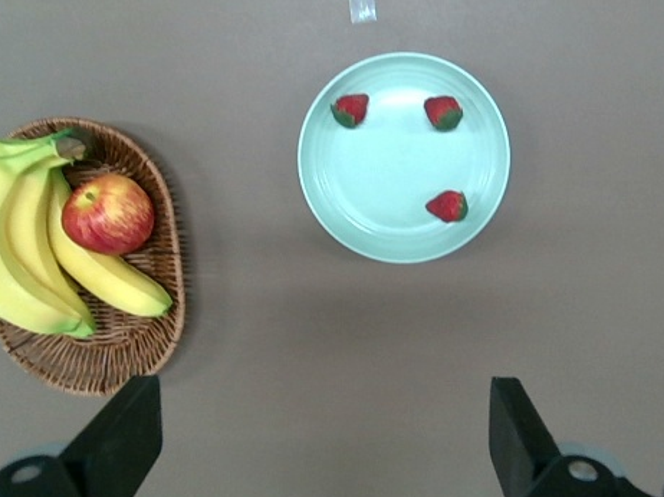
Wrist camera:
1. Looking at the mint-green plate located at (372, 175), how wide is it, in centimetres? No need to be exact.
Approximately 20 cm.
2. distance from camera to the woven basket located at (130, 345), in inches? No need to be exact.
Approximately 22 in.
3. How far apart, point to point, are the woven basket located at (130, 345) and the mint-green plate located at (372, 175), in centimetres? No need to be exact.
Approximately 30 cm.
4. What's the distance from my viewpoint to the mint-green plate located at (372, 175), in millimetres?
Approximately 542 mm.
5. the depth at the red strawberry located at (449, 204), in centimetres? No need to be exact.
Approximately 52 cm.
